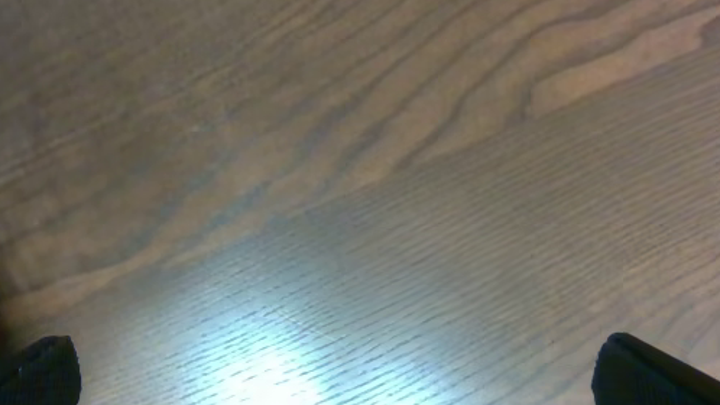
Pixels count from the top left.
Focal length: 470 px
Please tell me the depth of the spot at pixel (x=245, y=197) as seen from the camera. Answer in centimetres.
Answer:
26.1 centimetres
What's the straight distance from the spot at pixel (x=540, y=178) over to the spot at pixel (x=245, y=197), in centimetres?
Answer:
16.6 centimetres
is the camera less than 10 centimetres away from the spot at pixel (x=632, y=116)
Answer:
no
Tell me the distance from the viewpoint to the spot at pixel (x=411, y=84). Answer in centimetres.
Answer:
25.7 centimetres
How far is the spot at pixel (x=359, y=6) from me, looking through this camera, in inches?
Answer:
9.8 inches
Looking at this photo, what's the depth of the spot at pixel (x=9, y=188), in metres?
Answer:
0.253 metres
